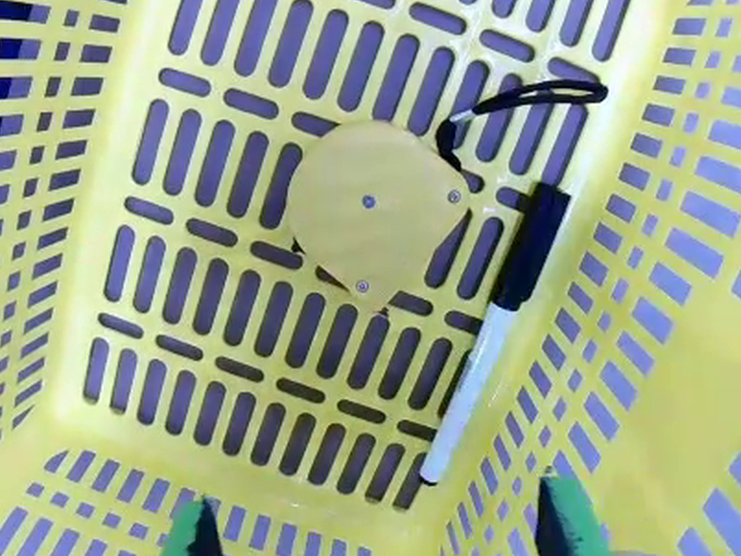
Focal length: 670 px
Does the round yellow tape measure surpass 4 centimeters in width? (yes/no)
Yes.

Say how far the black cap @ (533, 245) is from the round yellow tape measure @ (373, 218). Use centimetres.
6.3 centimeters.

